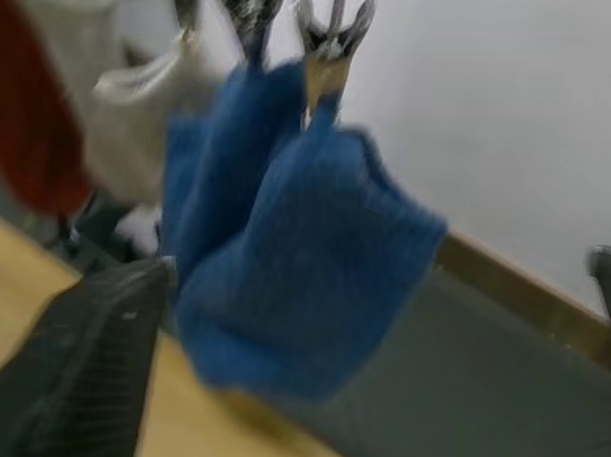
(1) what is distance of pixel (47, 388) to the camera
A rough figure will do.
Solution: Pixel (47, 388) sits about 7 centimeters away.
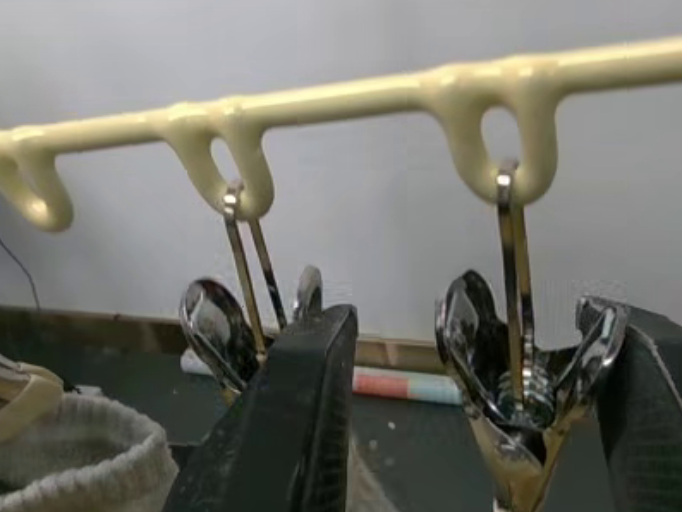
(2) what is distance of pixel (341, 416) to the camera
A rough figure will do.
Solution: Pixel (341, 416) sits about 9 centimeters away.
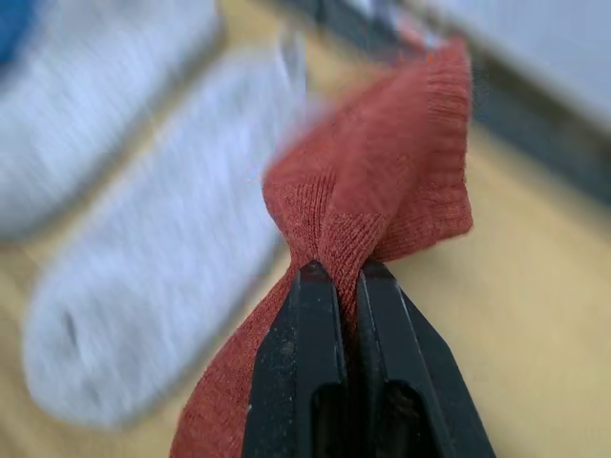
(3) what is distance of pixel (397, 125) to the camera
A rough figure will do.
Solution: Pixel (397, 125) sits about 10 centimeters away.
